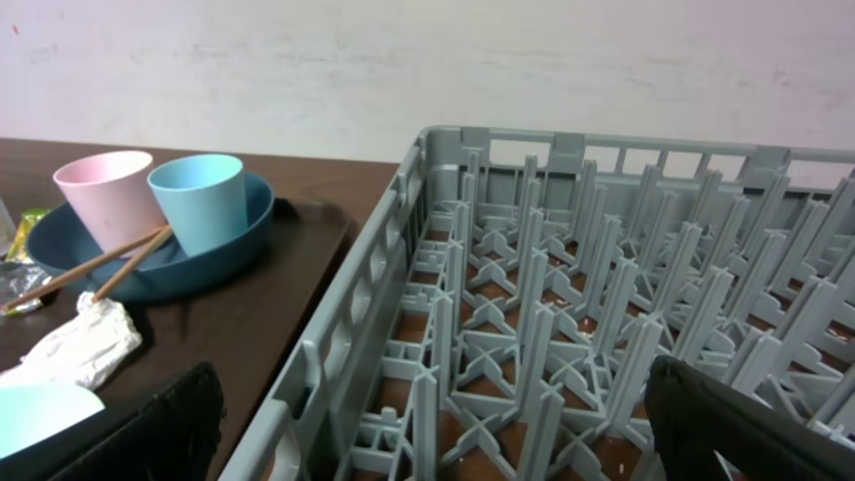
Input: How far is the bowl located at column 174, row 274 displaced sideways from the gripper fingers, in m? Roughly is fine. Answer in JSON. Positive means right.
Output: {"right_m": -0.20}
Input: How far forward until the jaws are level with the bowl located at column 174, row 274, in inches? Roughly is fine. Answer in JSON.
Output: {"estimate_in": 9}
